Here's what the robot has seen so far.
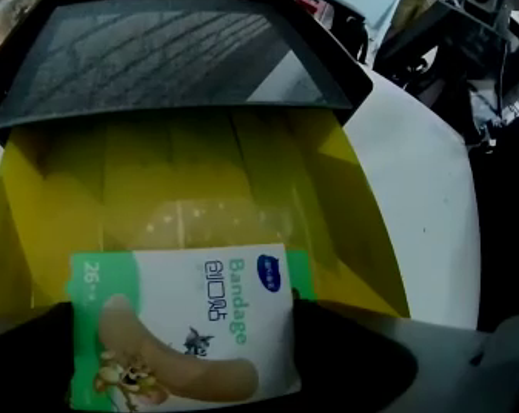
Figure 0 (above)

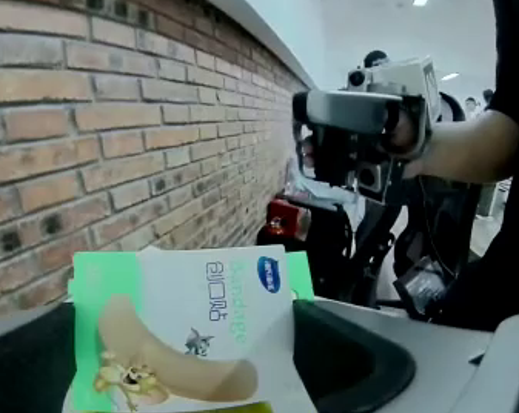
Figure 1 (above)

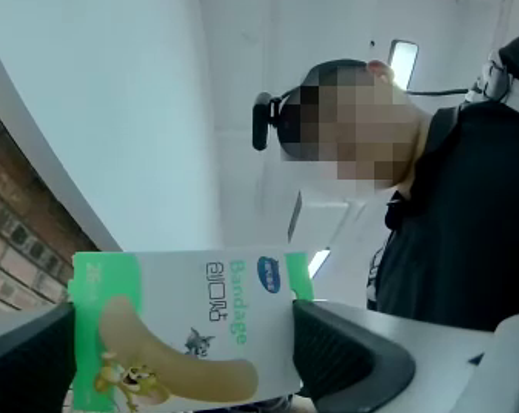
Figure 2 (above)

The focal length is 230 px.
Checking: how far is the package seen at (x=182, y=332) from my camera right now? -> 0.088 m
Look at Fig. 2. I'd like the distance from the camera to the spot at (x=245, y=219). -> 3.544 m
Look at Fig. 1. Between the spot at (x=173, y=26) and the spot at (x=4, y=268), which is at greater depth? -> the spot at (x=173, y=26)
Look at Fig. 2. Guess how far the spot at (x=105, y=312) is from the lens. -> 0.079 m
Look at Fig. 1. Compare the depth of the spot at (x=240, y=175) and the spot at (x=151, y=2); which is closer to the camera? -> the spot at (x=151, y=2)
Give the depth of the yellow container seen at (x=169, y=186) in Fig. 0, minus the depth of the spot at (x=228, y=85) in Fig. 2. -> -1.790 m
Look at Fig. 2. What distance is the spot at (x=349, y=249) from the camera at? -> 4.074 m
